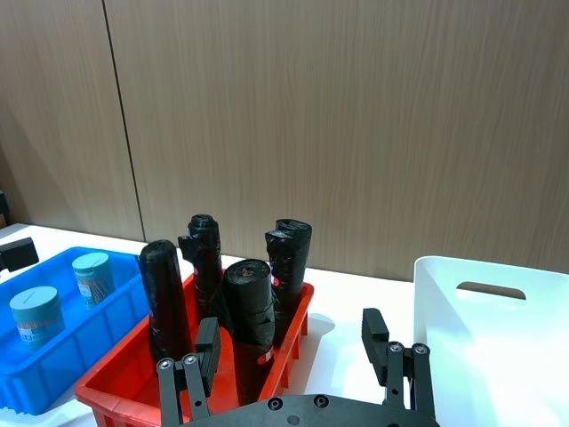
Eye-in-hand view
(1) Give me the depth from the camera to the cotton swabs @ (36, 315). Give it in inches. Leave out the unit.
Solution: 15.7
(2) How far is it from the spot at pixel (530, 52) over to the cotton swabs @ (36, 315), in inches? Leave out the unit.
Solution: 26.9
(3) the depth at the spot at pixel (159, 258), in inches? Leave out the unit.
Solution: 14.2
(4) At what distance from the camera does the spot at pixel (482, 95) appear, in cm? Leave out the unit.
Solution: 47.7
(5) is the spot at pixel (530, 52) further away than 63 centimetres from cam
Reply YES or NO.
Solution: NO.
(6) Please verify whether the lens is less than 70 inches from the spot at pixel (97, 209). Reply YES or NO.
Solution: YES.
